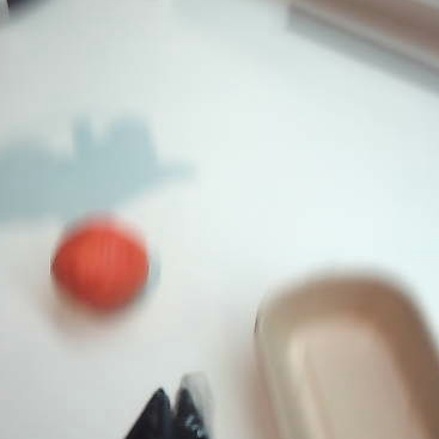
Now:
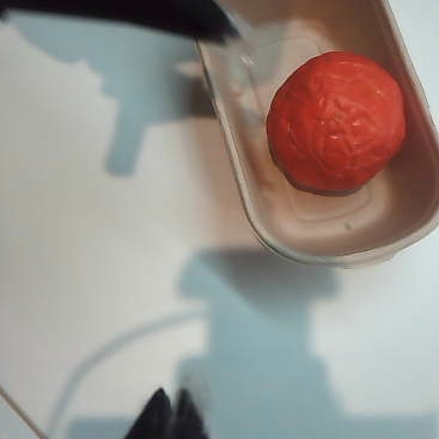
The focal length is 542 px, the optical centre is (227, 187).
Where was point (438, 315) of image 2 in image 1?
out of view
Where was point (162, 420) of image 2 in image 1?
on the gripper
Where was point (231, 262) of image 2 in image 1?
out of view
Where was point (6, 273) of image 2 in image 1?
out of view
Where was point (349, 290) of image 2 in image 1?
out of view
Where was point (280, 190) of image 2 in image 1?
out of view
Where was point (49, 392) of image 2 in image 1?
out of view
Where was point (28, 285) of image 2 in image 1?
out of view
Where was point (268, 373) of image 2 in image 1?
out of view
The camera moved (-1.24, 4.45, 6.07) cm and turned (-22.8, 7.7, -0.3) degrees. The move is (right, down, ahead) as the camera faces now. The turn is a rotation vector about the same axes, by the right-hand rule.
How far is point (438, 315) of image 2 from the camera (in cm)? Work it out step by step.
Match in image 1: out of view, so can't triangulate
Depth ≈ 31.6 cm
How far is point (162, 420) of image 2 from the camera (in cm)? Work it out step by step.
Match in image 1: it moves with the camera, so can't triangulate
Depth ≈ 9.1 cm
